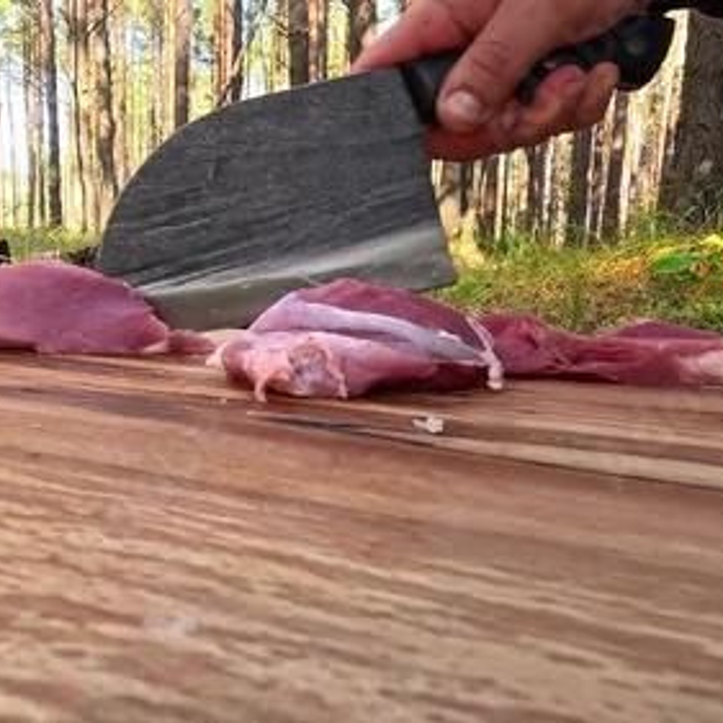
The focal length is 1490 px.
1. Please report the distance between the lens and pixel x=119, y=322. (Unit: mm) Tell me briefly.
Looks like 658 mm.
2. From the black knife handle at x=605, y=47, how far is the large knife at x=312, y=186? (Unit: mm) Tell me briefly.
The distance is about 159 mm.
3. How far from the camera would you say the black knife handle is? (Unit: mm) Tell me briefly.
Approximately 700 mm.
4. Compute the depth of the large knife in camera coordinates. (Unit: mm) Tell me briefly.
665 mm or so.
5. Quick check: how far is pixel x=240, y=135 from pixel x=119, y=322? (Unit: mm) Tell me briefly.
It comes to 100 mm.
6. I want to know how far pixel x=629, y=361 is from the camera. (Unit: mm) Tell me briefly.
Somewhere near 607 mm.
